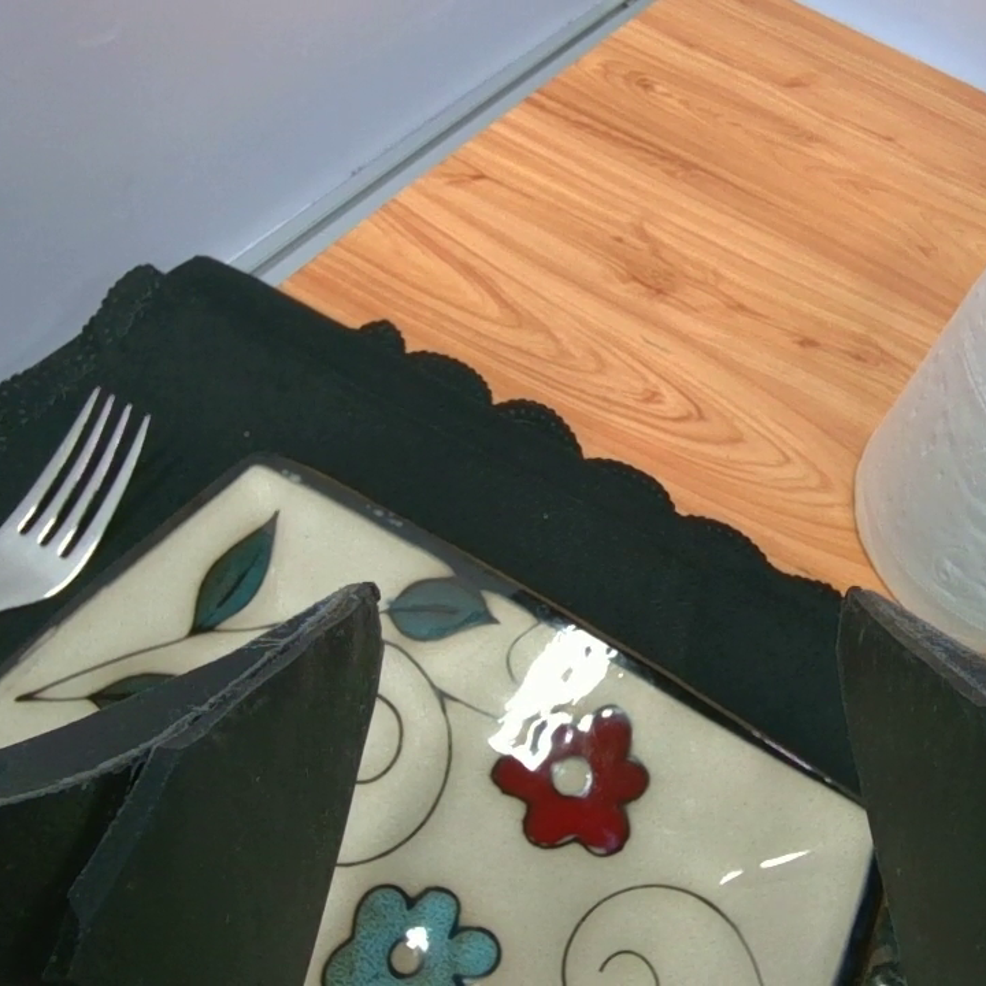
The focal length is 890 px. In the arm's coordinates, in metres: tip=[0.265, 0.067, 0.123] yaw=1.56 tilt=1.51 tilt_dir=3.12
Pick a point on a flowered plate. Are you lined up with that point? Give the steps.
Flowered plate: at (597, 844)
Where the gripper would land if lowered vertically: (537, 798)
Error right in the image ~ 0.016 m
Error up in the image ~ -0.010 m
Image right, in the arm's axes = (cos(yaw), sin(yaw)) = (cos(1.56), sin(1.56)) = (0.011, 1.000)
Image up, in the arm's axes = (-sin(yaw), cos(yaw)) = (-1.000, 0.011)
Move = error right * image right + error up * image up = 0.016 * (0.011, 1.000) + (-0.010) * (-1.000, 0.011) = (0.010, 0.016) m
New position = tip + move = (0.265, 0.067) + (0.010, 0.016) = (0.275, 0.083) m
Length of the move = sqrt(0.010**2 + 0.016**2) = 0.019 m
Lined up (within 0.02 m)? 0.019 < 0.02, so yes
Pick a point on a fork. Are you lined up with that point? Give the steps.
Fork: at (32, 559)
Where the gripper would land if lowered vertically: (537, 798)
Error right in the image ~ -0.145 m
Error up in the image ~ 0.057 m
Image right, in the arm's axes = (cos(yaw), sin(yaw)) = (cos(1.56), sin(1.56)) = (0.011, 1.000)
Image up, in the arm's axes = (-sin(yaw), cos(yaw)) = (-1.000, 0.011)
Move = error right * image right + error up * image up = -0.145 * (0.011, 1.000) + 0.057 * (-1.000, 0.011) = (-0.059, -0.144) m
New position = tip + move = (0.265, 0.067) + (-0.059, -0.144) = (0.206, -0.077) m
Length of the move = sqrt((-0.059)**2 + (-0.144)**2) = 0.156 m
Lined up (within 0.02 m)? 0.156 >= 0.02, so no
